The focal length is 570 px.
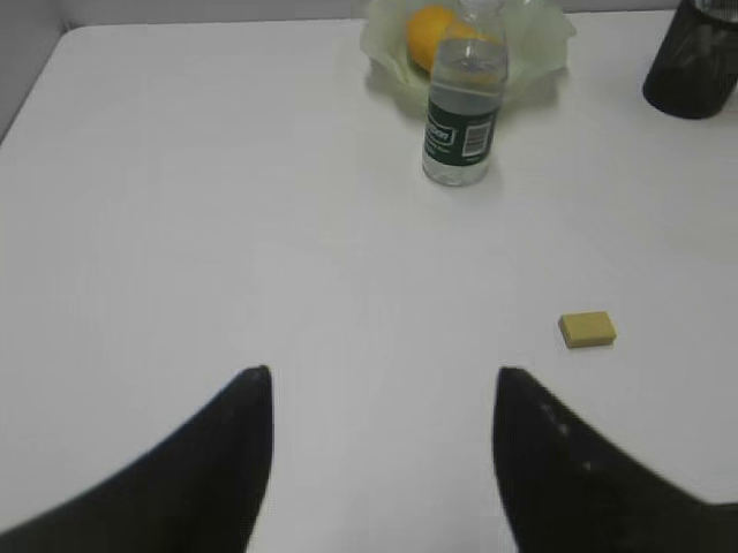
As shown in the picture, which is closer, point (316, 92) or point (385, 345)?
point (385, 345)

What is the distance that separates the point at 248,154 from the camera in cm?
52.0

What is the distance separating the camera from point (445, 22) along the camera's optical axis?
1.888 feet

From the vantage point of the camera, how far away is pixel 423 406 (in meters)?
0.363

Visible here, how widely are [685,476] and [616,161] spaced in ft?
0.926

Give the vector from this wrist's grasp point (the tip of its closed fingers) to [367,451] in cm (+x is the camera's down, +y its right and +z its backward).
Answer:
(8.2, -0.4, -22.5)

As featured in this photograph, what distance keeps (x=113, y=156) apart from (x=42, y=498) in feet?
0.993

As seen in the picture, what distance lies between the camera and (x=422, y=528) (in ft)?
1.043

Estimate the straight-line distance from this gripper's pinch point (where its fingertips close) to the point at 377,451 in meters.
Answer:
0.239

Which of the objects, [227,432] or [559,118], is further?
[559,118]

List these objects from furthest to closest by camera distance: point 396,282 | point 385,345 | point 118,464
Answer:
1. point 396,282
2. point 385,345
3. point 118,464

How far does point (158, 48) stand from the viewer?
0.635 meters

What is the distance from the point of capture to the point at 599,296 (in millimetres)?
418

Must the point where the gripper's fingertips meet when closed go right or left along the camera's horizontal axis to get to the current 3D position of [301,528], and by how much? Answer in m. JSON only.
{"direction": "left", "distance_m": 0.040}

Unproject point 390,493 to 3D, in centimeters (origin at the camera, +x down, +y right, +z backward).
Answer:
(13.7, 1.2, -32.9)

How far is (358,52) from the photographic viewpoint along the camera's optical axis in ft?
2.076

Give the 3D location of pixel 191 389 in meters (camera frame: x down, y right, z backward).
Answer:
(0.086, -0.115, -0.370)

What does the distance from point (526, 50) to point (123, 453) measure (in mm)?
539

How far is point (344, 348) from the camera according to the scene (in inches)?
15.33

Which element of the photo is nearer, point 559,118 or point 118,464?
point 118,464

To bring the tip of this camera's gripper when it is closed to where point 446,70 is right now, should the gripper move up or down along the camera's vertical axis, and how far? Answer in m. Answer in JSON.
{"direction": "up", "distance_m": 0.174}

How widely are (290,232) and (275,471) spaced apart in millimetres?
191

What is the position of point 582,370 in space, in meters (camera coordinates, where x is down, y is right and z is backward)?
(0.075, 0.142, -0.380)

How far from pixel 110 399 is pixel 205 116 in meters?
0.298

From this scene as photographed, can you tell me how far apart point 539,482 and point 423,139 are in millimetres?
420

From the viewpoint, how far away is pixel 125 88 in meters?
0.586

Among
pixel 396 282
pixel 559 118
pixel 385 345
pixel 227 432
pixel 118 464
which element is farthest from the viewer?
pixel 559 118
